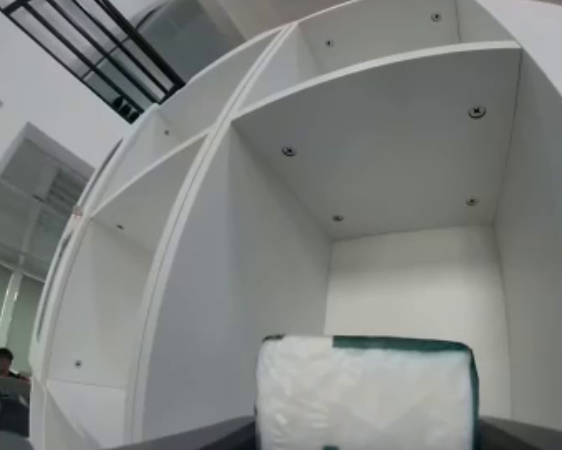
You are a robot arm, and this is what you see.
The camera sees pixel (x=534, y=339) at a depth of 11.7 centimetres.
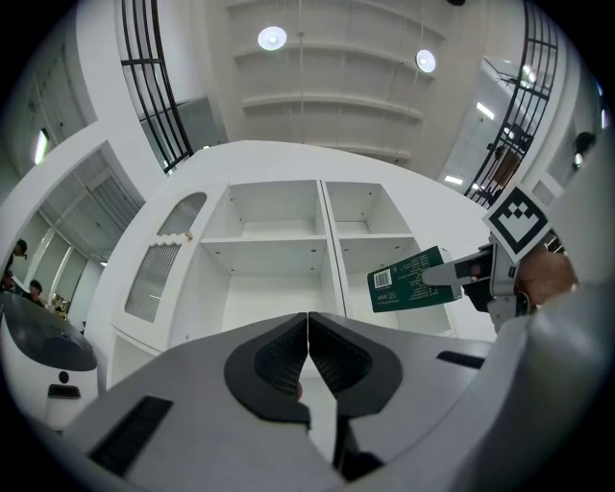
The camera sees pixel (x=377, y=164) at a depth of 127.4 centimetres.
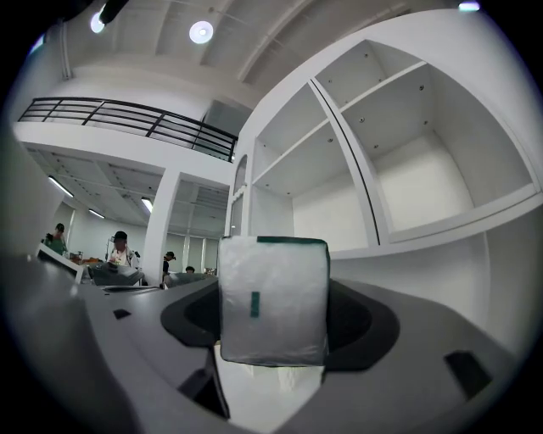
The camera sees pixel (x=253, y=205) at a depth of 52.2 centimetres.
